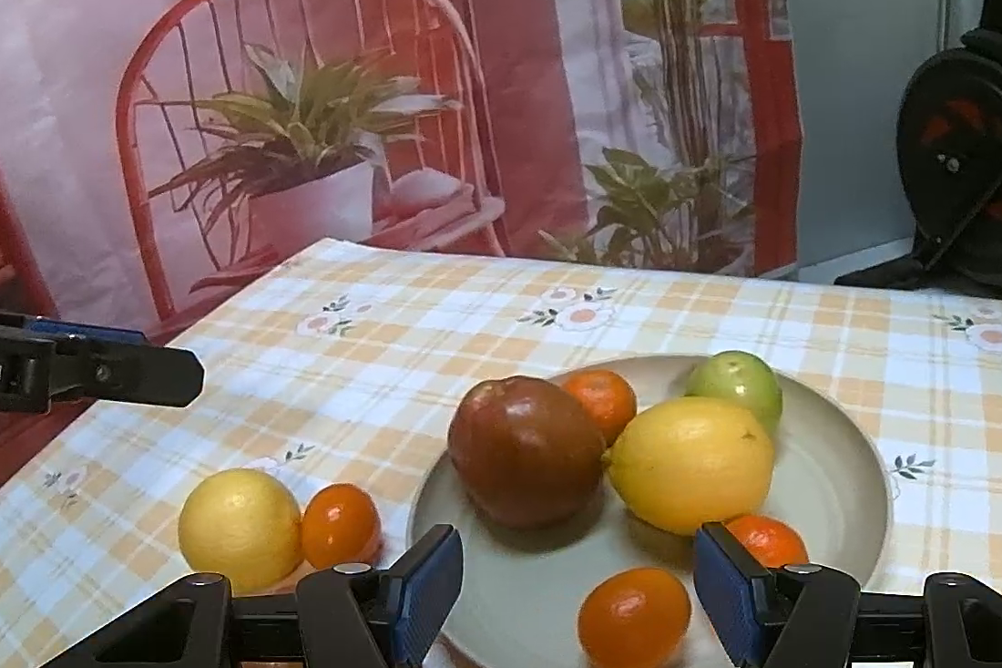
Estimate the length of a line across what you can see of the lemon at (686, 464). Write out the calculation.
True size ≈ 6.1 cm
Opposite edges: (616, 490), (768, 435)
Apparent size = √((768 − 616)² + (490 − 435)²) = 162 px
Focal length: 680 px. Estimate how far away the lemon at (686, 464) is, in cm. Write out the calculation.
Depth = focal length × true size / apparent size = 680 × 6.1 / 162 = 25.6 cm
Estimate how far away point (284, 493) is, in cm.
27.9
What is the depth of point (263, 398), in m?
0.422
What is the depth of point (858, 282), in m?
1.293
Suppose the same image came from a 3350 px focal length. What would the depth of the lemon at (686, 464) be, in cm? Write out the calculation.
Depth = focal length × true size / apparent size = 3350 × 6.1 / 162 = 126.1 cm
